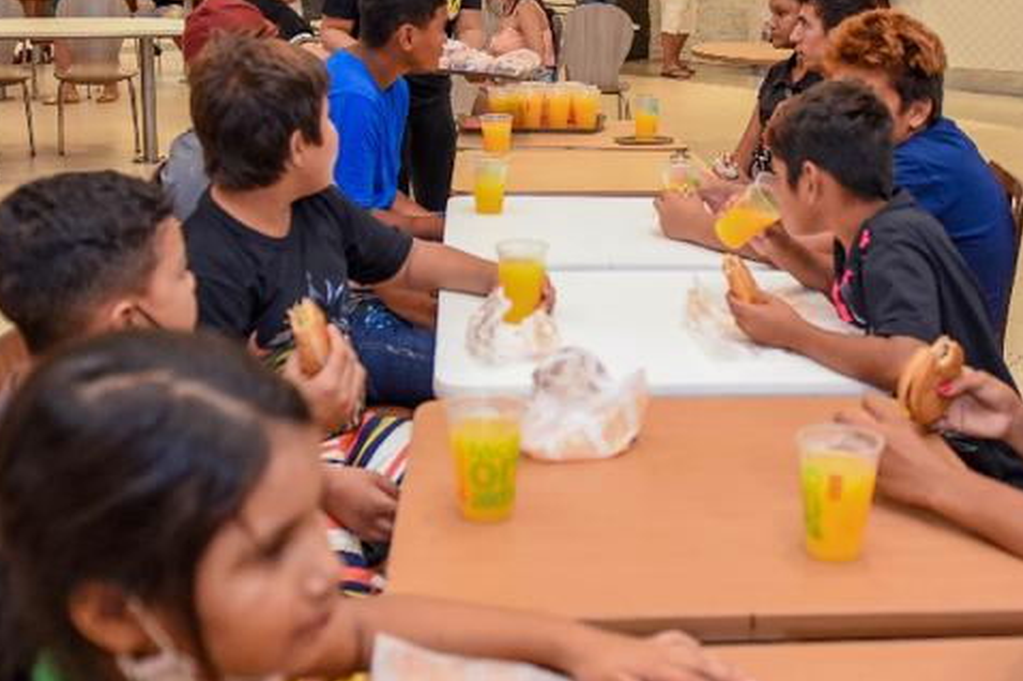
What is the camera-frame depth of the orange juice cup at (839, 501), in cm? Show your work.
Edge pixels: (840, 423), (836, 563)
Physical size across the line of sight ~ 15.6 cm
Size in the image = sqrt((840 - 836)**2 + (563 - 423)**2) = 140 px
Focal length ~ 1440 px
Depth = focal length * physical size / size in the image = 1440 * 15.6 / 140 = 160.5 cm
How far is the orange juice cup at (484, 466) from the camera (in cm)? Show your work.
Edge pixels: (484, 395), (484, 523)
Physical size across the line of sight ~ 15.0 cm
Size in the image = 523 - 395 = 128 px
Depth = focal length * physical size / size in the image = 1440 * 15.0 / 128 = 168.8 cm
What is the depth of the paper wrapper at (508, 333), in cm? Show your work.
Edge pixels: (466, 333), (557, 333)
Physical size across the line of sight ~ 14.8 cm
Size in the image = 557 - 466 = 91 px
Depth = focal length * physical size / size in the image = 1440 * 14.8 / 91 = 234.2 cm
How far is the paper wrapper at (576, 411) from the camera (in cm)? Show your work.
Edge pixels: (525, 403), (647, 403)
Physical size across the line of sight ~ 16.2 cm
Size in the image = 647 - 525 = 122 px
Depth = focal length * physical size / size in the image = 1440 * 16.2 / 122 = 191.2 cm
